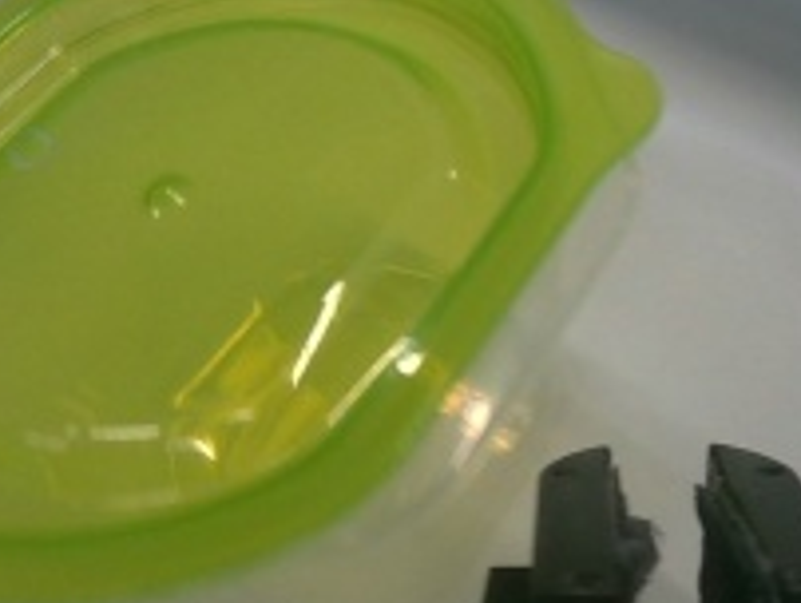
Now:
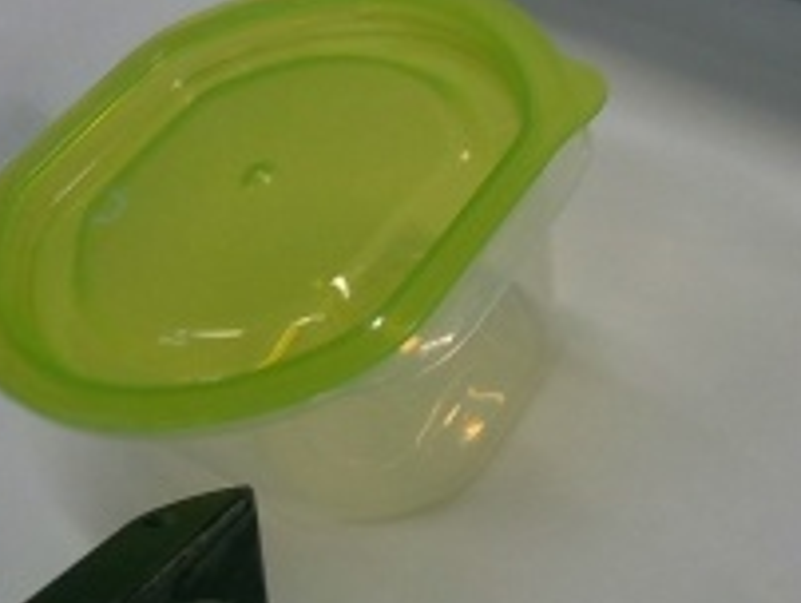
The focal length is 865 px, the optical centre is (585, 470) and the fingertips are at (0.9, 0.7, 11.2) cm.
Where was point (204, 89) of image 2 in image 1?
[90, 60]
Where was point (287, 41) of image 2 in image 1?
out of view
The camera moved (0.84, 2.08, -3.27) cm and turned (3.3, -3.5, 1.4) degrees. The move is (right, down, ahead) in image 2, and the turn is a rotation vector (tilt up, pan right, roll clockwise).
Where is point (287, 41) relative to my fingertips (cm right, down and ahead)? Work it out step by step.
In image 1: out of view, so can't triangulate
Depth ≈ 16.6 cm
Right of the camera = (x - centre x) * depth / focal length = (287 - 585) * 16.6 / 865 = -5.7 cm
Down from the camera = (y - centre y) * depth / focal length = (41 - 470) * 16.6 / 865 = -8.2 cm
From the fingertips = (right, down, depth) - fingertips = (-5.7, -8.2, 16.6) - (0.9, 0.7, 11.2) = (-6.6, -8.9, 5.4) cm
Between the fingers? no
